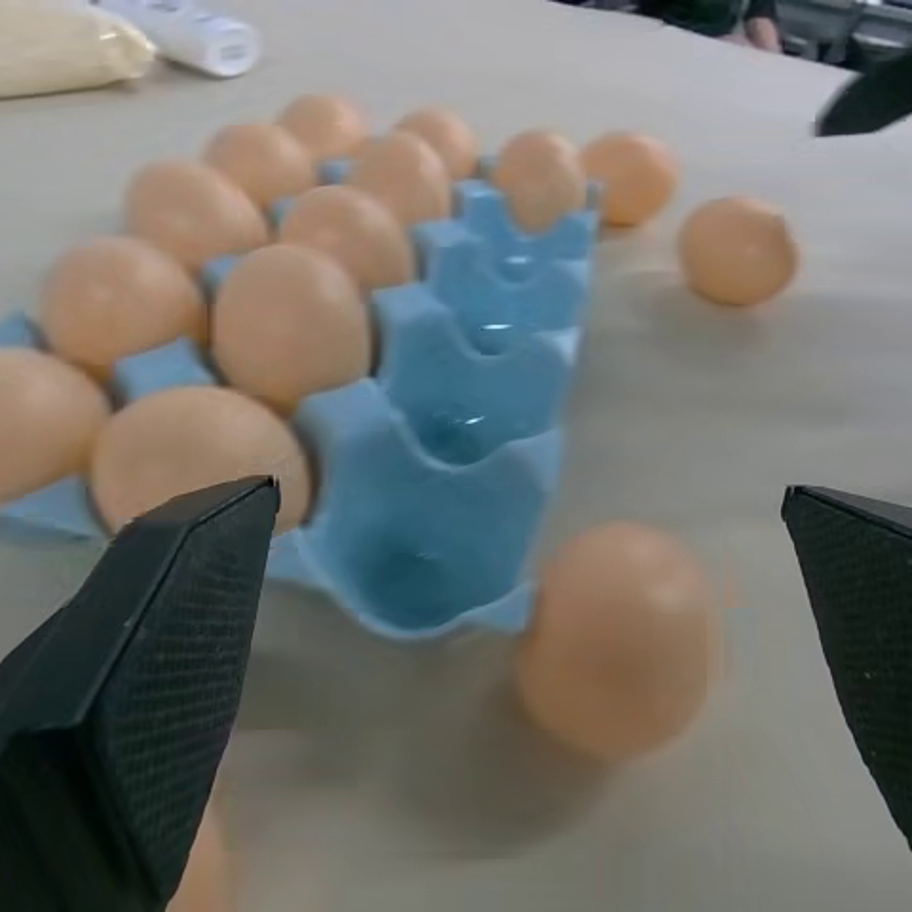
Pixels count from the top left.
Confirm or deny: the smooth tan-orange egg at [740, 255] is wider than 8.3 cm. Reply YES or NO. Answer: NO
